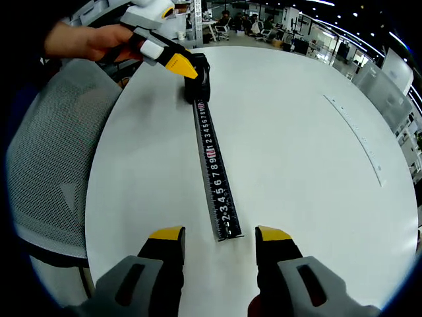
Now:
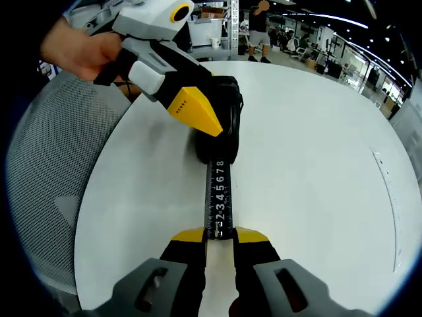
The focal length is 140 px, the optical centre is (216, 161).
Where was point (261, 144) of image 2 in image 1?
[224, 92]
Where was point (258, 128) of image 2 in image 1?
[222, 85]
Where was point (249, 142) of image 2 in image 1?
[216, 92]
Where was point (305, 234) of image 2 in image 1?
[267, 134]
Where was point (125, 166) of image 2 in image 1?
[130, 123]
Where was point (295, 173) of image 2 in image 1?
[250, 103]
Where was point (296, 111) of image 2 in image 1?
[250, 73]
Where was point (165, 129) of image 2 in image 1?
[157, 96]
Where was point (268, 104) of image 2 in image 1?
[228, 72]
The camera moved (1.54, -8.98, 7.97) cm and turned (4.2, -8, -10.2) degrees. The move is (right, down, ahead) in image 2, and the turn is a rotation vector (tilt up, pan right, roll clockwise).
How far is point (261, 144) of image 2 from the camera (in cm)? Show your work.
In image 1: (224, 92)
Lens distortion: too large to triangulate
Depth by eye ≈ 18.6 cm
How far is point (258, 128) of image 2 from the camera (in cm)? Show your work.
In image 1: (222, 85)
Lens distortion: too large to triangulate
Depth by eye ≈ 20.4 cm
